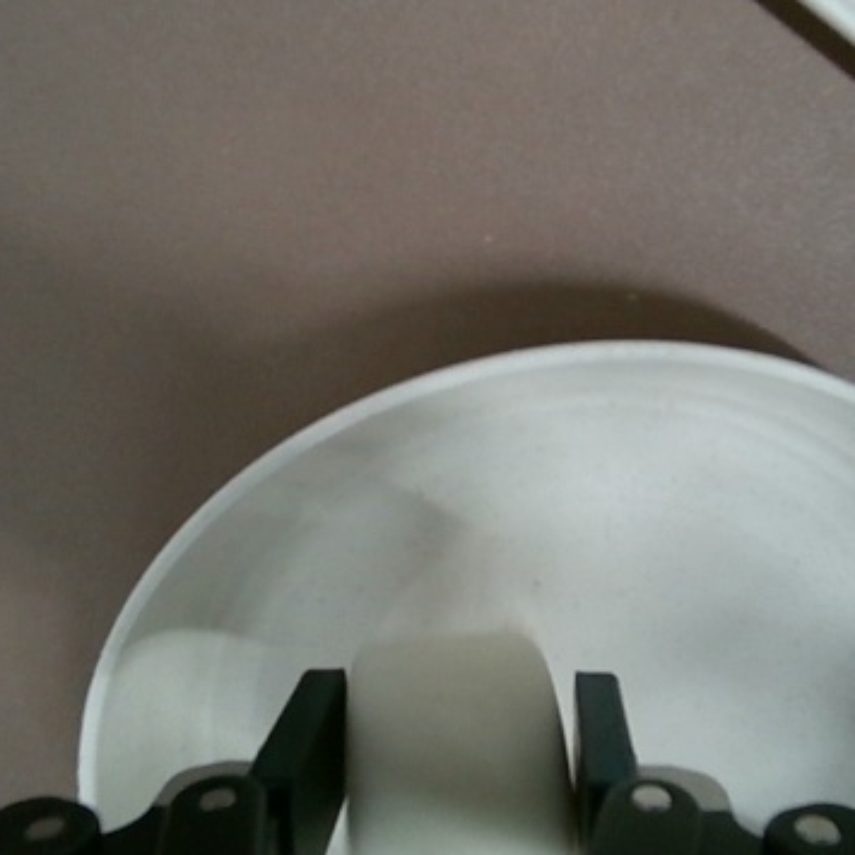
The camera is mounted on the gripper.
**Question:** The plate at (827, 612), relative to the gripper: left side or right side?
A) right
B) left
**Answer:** A

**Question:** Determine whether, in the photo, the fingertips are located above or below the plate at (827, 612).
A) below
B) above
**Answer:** A

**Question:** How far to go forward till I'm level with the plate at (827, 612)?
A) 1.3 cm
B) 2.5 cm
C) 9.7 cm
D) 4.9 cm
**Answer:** B

